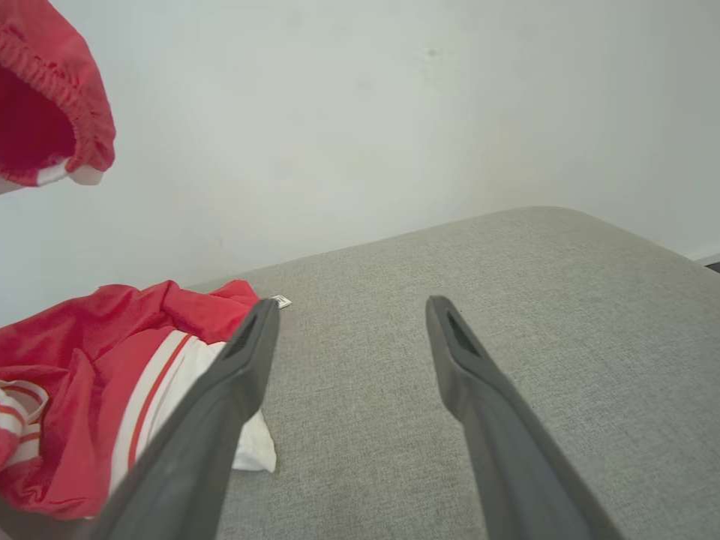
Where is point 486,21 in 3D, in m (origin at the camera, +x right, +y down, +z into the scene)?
(0.181, -0.356, 0.542)

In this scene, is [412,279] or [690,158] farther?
[690,158]

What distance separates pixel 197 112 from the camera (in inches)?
21.45

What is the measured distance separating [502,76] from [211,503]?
2.152ft

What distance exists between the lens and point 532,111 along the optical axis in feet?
1.951

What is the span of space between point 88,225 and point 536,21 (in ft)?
2.453

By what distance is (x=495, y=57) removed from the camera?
1.841ft

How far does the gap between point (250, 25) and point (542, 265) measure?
48.5 centimetres

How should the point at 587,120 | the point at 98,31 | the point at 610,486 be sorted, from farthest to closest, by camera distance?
the point at 587,120
the point at 98,31
the point at 610,486

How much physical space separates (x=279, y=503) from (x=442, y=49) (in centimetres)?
59.8

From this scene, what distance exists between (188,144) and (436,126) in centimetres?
37.6

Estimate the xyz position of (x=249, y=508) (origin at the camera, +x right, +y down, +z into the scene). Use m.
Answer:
(-0.059, 0.127, 0.185)

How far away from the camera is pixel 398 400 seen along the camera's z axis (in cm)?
22.7

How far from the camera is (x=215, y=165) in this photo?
57.4 cm

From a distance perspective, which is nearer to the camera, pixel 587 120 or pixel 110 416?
pixel 110 416

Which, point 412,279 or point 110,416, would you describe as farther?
point 412,279

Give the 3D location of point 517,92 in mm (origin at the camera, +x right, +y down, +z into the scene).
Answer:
(244, -275, 582)

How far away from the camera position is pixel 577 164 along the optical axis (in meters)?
0.635

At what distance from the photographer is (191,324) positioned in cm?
29.1

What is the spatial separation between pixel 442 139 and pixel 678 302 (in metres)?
0.420

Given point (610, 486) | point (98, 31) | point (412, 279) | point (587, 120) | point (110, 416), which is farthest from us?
point (587, 120)

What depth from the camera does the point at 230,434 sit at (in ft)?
0.238

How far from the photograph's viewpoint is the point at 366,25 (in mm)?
529
